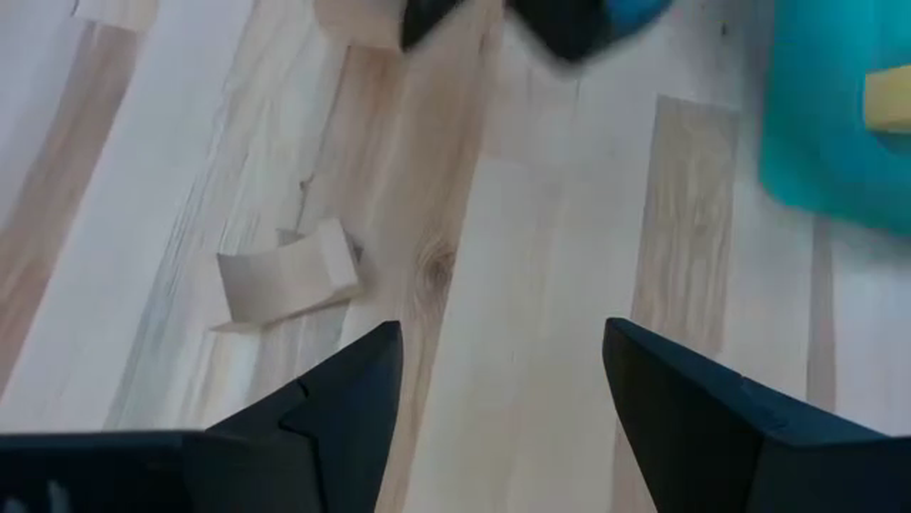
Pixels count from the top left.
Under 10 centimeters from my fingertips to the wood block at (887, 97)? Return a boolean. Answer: False
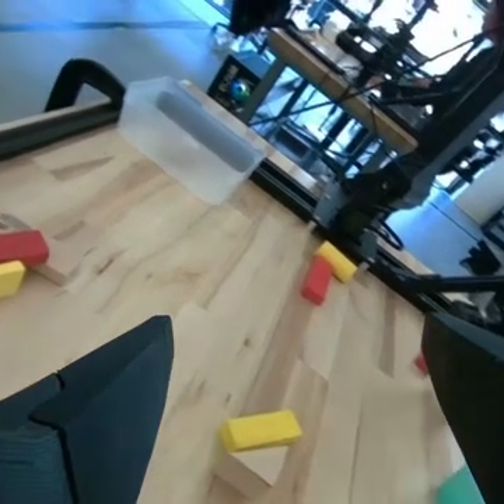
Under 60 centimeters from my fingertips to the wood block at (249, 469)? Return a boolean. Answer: True
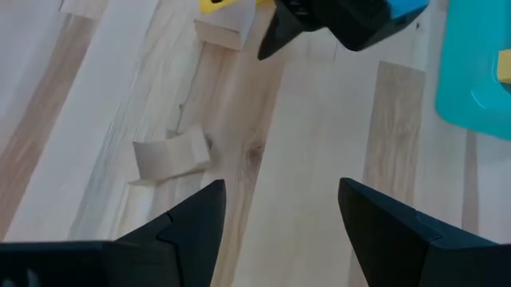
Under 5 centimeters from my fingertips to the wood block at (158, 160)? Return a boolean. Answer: False
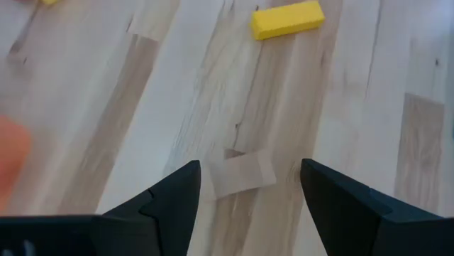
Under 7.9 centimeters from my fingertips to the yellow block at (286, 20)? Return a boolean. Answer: False
